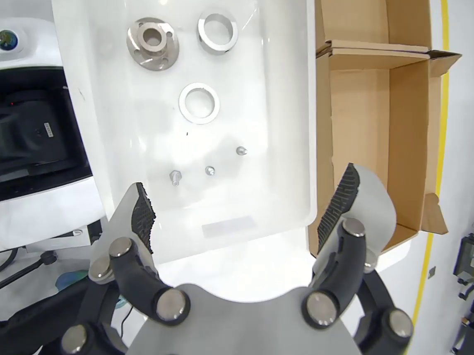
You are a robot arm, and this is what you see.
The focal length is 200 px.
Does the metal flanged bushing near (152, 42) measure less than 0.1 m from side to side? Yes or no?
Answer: yes
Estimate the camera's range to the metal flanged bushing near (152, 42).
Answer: 21 cm
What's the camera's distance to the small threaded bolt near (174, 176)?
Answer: 26 cm
